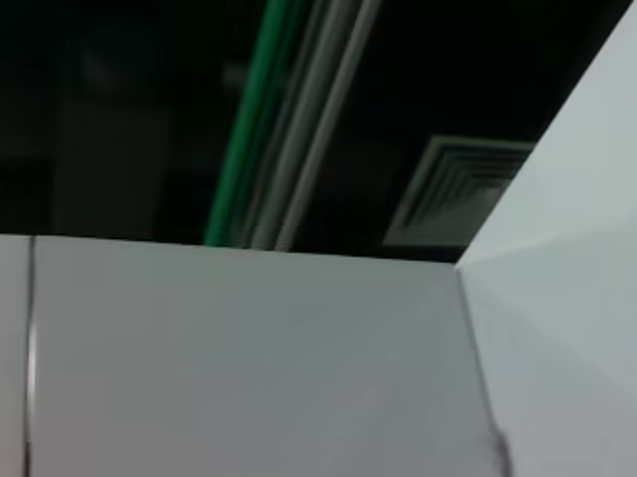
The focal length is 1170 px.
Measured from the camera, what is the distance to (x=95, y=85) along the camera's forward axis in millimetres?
3297

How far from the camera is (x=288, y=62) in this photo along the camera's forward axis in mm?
2887

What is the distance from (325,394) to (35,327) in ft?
0.825

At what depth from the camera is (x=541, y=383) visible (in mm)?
978

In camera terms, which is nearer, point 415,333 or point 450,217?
point 415,333

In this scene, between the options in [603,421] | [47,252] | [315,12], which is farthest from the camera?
[315,12]

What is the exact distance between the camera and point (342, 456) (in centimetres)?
99.1

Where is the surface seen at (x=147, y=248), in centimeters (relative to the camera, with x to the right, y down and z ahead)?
(-15.5, 0.9, 107.2)

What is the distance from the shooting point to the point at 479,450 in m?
1.029

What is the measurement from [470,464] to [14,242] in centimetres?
44.2

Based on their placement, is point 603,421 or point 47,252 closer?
point 603,421

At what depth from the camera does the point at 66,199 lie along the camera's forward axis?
11.932 ft

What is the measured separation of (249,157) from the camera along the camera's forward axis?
313.6cm

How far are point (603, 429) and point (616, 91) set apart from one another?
0.852 ft

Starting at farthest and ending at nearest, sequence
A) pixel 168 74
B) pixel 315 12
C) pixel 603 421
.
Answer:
pixel 168 74 > pixel 315 12 > pixel 603 421

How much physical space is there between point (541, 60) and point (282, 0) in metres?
0.759

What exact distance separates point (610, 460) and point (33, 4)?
2559 millimetres

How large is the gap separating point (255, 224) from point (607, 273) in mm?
2446

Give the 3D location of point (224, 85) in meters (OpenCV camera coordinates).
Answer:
(-0.266, -0.434, 3.316)

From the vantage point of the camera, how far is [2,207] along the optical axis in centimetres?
366.6

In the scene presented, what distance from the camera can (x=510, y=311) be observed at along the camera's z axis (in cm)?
104.8

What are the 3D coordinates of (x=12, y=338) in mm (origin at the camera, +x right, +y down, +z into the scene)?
(-251, 82, 980)
